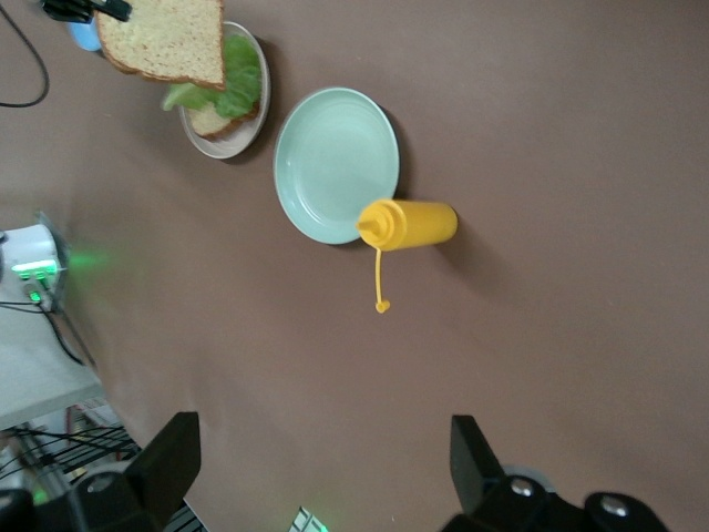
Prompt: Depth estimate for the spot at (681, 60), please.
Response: 36.8 centimeters

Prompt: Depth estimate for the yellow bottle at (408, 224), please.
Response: 39.5 centimeters

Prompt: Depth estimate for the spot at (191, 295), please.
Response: 79.4 centimeters

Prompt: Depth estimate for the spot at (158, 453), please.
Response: 12.0 centimeters

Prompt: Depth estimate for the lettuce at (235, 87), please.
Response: 61.5 centimeters

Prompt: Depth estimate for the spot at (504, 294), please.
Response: 47.4 centimeters

